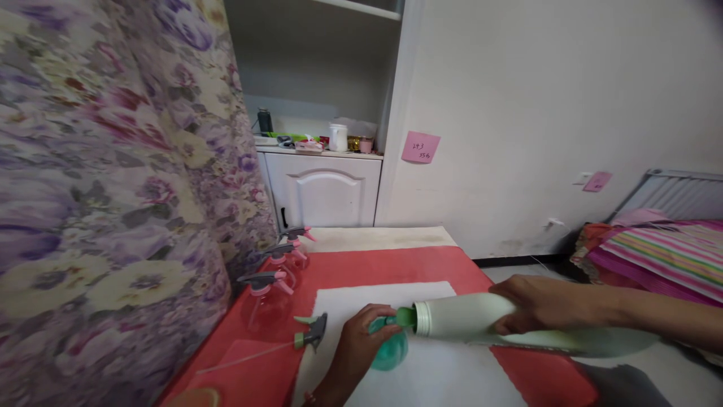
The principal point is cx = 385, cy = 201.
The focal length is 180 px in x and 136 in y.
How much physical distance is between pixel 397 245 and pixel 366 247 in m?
0.125

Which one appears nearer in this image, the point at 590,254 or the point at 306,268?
the point at 306,268

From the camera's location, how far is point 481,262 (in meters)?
1.484

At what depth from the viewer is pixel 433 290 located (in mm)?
509

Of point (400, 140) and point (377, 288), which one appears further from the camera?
point (400, 140)

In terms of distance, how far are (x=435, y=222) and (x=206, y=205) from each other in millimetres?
877

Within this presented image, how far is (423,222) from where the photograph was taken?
93.0 centimetres

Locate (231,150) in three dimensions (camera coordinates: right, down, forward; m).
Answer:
(-0.401, -0.177, 0.479)

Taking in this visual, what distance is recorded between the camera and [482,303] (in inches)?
9.85

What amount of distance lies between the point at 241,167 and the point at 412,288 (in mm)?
666

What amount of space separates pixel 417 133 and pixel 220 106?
566 millimetres

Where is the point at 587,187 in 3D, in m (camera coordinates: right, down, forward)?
(1.135, -0.107, 1.035)

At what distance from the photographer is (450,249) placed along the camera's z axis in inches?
30.02

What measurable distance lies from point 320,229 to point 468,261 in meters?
0.633

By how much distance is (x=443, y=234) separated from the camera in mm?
879

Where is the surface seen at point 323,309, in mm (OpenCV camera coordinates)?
(-145, 335, 432)

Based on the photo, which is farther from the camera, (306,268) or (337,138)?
(337,138)

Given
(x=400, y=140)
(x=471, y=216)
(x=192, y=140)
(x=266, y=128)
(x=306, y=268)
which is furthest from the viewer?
(x=471, y=216)

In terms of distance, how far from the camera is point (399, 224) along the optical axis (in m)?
0.908

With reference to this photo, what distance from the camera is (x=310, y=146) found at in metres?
0.639

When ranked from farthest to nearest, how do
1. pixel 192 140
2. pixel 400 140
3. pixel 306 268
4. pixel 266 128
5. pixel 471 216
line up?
pixel 471 216
pixel 266 128
pixel 400 140
pixel 306 268
pixel 192 140

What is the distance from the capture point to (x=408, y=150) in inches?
28.24

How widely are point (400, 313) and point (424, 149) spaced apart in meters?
0.686
